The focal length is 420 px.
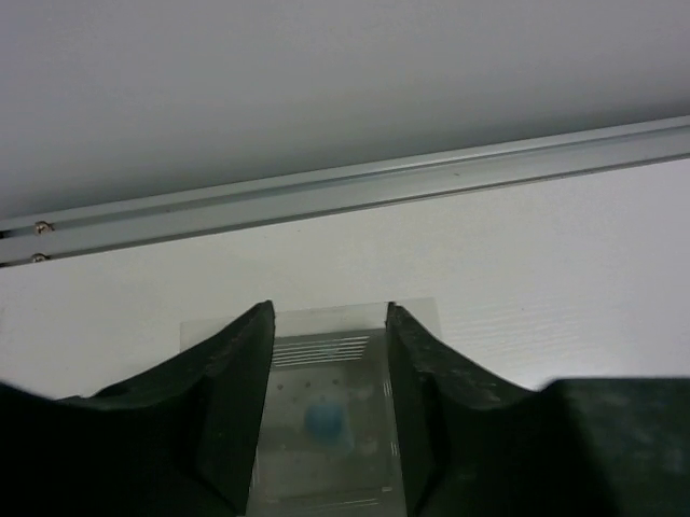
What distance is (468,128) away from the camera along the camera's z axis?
37.7cm

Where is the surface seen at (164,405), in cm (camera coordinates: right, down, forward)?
(-2.7, 2.2, 6.2)

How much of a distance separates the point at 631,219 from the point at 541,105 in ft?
0.401

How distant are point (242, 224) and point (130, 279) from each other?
9.3cm

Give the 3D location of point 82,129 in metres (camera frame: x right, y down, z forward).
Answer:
(-0.191, -0.093, 0.300)

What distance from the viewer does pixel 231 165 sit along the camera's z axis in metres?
0.362

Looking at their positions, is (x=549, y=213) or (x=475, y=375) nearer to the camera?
(x=475, y=375)

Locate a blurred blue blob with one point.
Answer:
[323, 420]

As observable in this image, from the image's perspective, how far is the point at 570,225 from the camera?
337 mm

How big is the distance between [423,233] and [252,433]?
24.2cm

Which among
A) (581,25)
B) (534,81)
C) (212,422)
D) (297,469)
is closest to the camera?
(212,422)

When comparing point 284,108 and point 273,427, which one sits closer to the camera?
point 273,427

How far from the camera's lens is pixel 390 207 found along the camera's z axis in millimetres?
341

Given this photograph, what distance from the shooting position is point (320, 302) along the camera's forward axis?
0.310m

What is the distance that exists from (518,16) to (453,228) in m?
0.153

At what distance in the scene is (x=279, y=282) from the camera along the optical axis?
316mm

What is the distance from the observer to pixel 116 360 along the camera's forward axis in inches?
11.50

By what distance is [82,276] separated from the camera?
315mm
